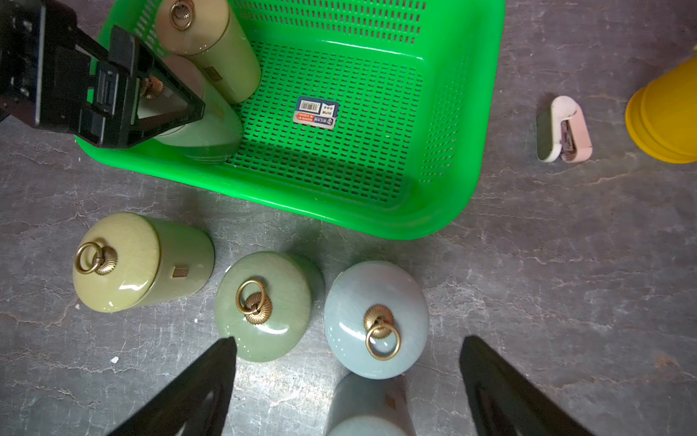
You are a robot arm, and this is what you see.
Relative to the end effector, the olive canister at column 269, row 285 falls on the left.
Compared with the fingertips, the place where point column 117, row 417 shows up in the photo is lower.
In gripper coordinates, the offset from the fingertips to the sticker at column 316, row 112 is 4 cm to the left, 6 cm up and 27 cm forward.
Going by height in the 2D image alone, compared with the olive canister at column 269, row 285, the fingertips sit lower.
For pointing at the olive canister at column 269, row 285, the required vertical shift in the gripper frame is down.
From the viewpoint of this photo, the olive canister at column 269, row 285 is 19 cm away.
